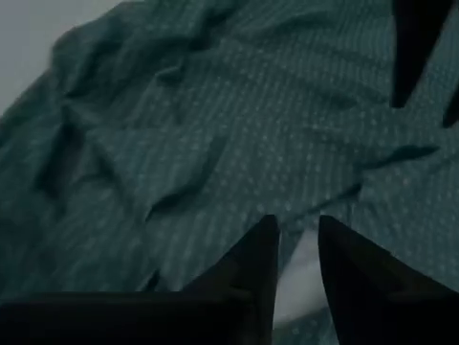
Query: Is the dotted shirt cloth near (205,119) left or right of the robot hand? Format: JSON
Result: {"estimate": "left"}
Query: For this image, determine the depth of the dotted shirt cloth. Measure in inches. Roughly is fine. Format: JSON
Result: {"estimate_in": 9}
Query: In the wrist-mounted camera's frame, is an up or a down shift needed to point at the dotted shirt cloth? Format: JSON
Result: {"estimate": "up"}
